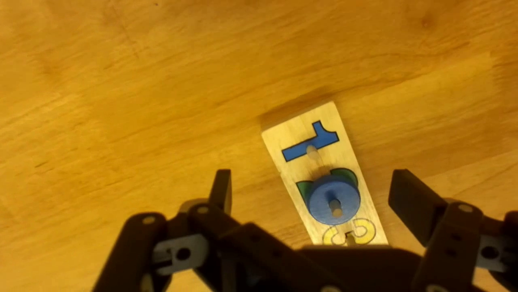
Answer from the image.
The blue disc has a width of 3.7 cm.
